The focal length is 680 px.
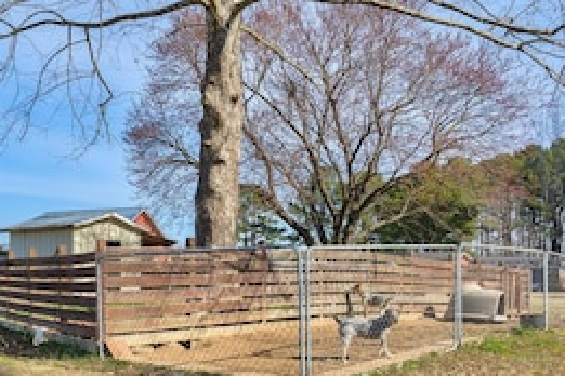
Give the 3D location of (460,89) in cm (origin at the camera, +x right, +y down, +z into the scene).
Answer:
(471, -254, 1940)

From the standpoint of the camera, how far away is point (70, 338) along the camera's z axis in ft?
28.2

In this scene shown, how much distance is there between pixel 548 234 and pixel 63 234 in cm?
3178

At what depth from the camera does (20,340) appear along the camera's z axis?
9677 millimetres

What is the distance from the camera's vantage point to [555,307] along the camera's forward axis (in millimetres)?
14985

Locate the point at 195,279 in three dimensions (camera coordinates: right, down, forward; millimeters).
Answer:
(-1155, 1226, 8800)

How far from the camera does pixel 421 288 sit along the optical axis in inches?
555

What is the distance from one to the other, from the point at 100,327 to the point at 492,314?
7795mm

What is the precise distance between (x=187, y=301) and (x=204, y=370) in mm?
2036

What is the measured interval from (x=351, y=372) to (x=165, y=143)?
1523 cm

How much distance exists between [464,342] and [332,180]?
13.4 metres

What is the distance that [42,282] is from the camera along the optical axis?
9758 mm

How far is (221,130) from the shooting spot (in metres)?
9.31

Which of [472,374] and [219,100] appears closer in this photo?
[472,374]

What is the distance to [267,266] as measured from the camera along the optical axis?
9.91 m

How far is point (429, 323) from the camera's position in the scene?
40.8 feet

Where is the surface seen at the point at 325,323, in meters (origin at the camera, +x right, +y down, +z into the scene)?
(0.70, 2.24, 10.99)

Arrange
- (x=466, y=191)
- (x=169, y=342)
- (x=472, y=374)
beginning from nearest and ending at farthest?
(x=472, y=374) < (x=169, y=342) < (x=466, y=191)

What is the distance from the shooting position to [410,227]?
30.4m

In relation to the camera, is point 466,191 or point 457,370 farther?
point 466,191

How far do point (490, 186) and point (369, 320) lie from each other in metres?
17.2

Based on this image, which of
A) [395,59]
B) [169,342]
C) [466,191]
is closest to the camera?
[169,342]

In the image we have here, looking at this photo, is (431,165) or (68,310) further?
(431,165)
